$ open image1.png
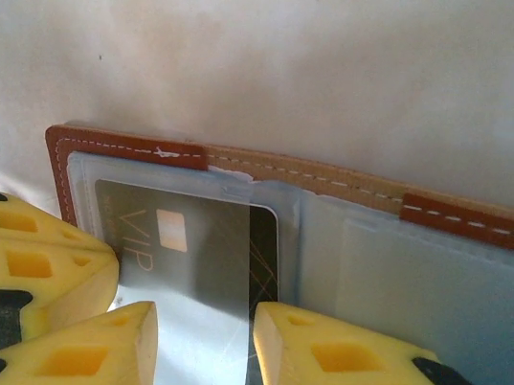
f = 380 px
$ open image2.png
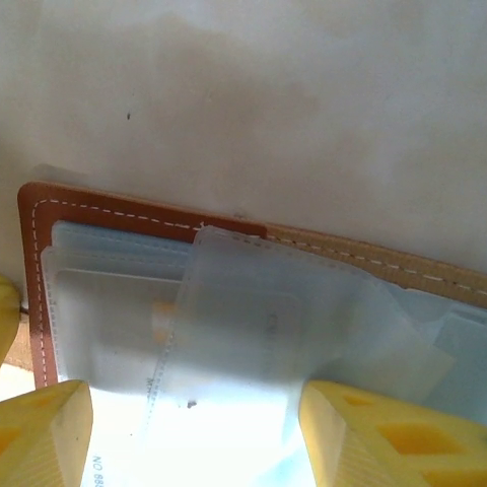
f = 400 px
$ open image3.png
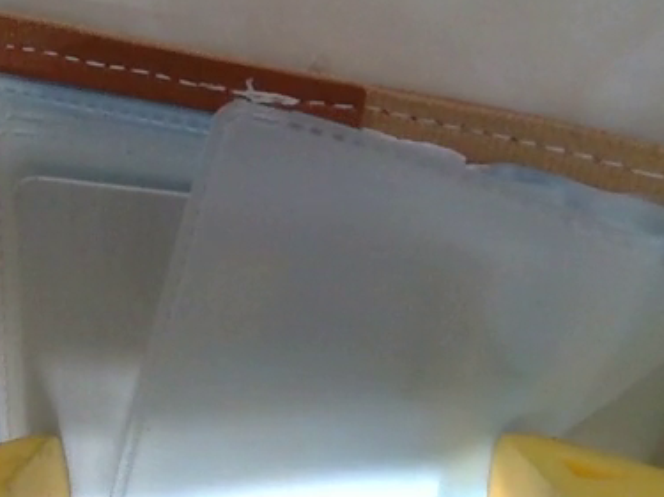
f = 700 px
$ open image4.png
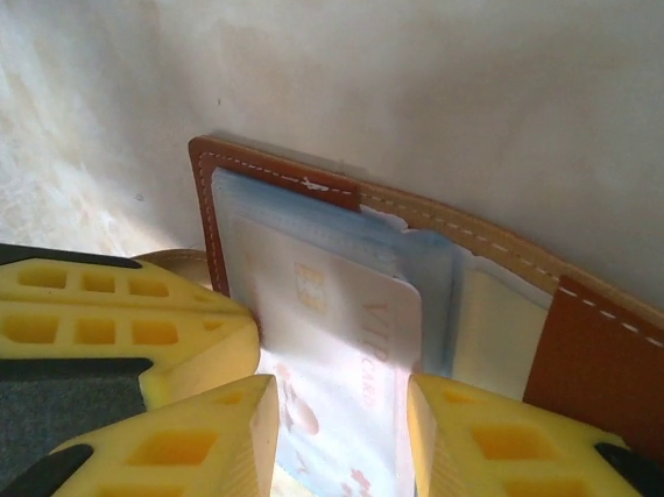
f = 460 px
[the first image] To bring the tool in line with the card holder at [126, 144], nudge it left.
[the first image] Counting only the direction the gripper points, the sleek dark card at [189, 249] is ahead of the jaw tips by 0.4 inches.
